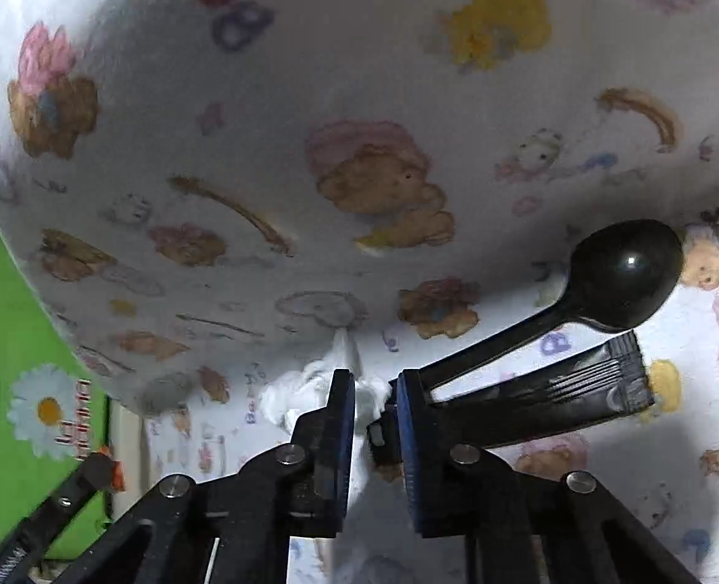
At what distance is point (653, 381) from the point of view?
0.08 m

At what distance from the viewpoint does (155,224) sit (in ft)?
0.29

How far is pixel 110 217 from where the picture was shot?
0.274ft

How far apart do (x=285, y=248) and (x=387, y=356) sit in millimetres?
67

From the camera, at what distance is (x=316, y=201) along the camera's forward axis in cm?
8.2

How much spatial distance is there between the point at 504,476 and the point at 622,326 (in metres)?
0.06

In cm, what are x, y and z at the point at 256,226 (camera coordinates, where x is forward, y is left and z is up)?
(9.0, 2.6, 1.6)

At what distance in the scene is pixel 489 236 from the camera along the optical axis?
9.7cm

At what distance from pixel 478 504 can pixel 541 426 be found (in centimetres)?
4.9

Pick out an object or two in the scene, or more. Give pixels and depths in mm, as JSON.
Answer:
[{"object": "black plastic spoon", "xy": [615, 278], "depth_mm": 89}, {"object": "black fork-like utensil", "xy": [572, 389], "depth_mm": 95}, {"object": "tissue", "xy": [368, 398], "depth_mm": 139}]

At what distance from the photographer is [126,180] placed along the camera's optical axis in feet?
0.23

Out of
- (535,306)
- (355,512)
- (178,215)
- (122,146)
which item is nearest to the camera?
(122,146)

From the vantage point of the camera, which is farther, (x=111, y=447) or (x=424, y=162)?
(x=111, y=447)

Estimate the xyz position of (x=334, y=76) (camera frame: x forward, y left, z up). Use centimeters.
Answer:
(5.1, 0.4, 3.3)

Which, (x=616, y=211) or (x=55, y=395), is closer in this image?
(x=616, y=211)

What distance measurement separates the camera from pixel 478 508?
0.06m

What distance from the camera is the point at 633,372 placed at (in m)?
0.08

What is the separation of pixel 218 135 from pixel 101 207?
0.04 meters
